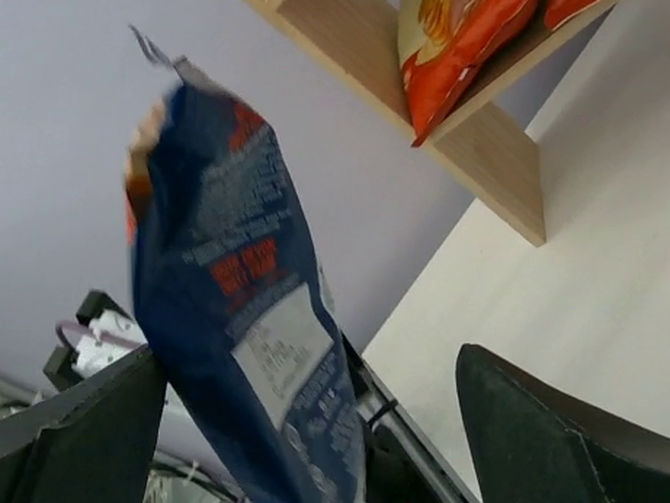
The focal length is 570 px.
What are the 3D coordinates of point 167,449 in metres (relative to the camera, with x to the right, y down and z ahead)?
(-0.271, 0.321, 0.897)

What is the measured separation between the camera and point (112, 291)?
810 millimetres

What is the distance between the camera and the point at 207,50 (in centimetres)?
76.0

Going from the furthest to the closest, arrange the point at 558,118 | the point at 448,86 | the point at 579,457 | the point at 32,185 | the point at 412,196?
the point at 412,196
the point at 558,118
the point at 32,185
the point at 448,86
the point at 579,457

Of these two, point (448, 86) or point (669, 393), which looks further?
point (448, 86)

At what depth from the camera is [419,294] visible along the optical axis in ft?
2.828

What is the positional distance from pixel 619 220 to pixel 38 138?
71.5 centimetres

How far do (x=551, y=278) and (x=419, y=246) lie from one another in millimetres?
295

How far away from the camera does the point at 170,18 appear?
738mm

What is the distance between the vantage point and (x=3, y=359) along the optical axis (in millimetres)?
794

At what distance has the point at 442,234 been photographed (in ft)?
3.071

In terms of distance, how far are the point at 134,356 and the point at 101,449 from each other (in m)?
0.029

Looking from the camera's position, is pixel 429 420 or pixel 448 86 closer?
pixel 448 86

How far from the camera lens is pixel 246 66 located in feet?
2.552

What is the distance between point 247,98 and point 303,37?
0.246 metres

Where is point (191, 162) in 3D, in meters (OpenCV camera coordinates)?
(-0.034, -0.021, 0.133)

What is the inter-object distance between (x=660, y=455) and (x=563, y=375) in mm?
540

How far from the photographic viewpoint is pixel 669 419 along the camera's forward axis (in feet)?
1.515

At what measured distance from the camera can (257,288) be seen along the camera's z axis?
0.159m

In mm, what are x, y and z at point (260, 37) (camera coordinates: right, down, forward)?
(-100, -287, 773)

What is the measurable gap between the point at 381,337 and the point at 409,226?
0.600ft

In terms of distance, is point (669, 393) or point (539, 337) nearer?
point (669, 393)

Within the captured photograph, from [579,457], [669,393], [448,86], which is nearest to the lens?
[579,457]
